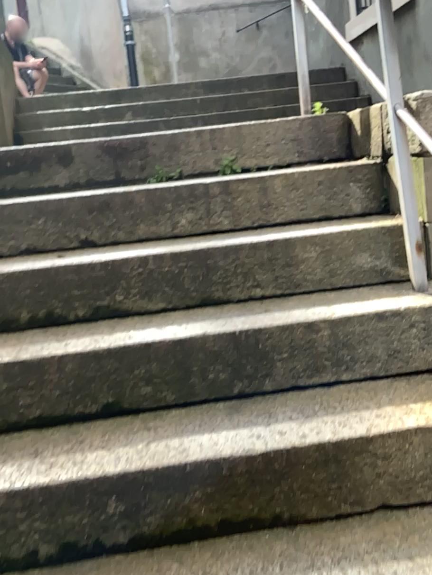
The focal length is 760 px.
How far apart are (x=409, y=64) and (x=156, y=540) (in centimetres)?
374

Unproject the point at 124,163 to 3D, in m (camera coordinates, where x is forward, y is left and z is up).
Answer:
(2.64, 0.32, 0.43)

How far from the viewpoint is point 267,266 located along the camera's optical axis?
209 centimetres

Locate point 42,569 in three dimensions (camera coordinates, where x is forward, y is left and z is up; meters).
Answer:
(1.48, 0.33, -0.53)

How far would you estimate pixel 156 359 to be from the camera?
177 centimetres

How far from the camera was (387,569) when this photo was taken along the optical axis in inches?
52.4

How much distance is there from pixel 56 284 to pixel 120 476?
2.33 ft

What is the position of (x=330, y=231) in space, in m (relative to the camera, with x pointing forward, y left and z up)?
(2.12, -0.32, 0.16)

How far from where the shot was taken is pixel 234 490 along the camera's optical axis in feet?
4.95

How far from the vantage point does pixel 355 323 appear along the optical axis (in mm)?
1835

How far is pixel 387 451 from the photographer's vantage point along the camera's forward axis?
4.99 feet

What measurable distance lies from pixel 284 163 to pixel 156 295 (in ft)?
2.59

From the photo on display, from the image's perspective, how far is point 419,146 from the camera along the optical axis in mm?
1904

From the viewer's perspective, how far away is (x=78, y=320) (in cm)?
206

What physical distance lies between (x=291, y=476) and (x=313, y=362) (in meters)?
0.36

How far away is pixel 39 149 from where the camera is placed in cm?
262
